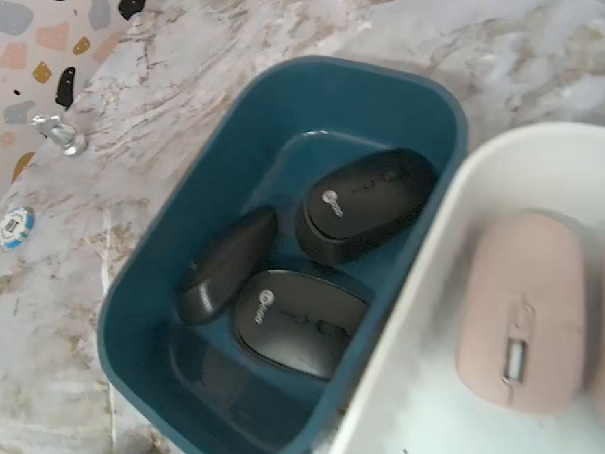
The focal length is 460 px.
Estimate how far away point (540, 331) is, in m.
0.229
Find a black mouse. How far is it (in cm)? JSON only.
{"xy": [366, 199], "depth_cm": 30.1}
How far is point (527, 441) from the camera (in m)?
0.239
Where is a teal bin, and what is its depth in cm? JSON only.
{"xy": [243, 414], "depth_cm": 29.5}
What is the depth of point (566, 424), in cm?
23.6
